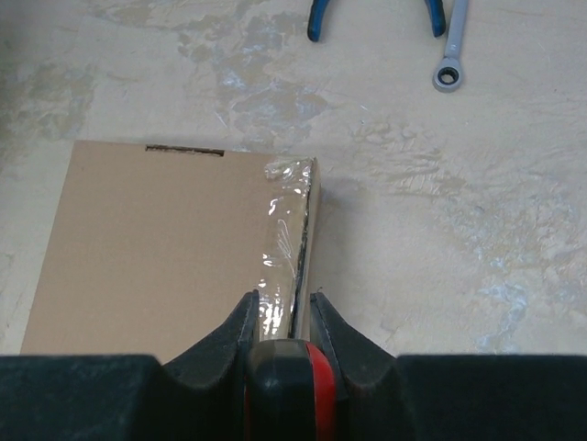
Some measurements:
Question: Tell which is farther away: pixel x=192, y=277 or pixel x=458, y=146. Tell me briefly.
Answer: Pixel x=458, y=146, I'd say.

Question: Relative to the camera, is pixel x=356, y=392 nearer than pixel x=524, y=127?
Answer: Yep.

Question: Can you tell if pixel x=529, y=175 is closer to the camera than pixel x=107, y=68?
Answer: Yep.

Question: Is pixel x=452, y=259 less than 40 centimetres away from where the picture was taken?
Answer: Yep.

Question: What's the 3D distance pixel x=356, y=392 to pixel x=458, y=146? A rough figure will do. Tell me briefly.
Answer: 29 centimetres

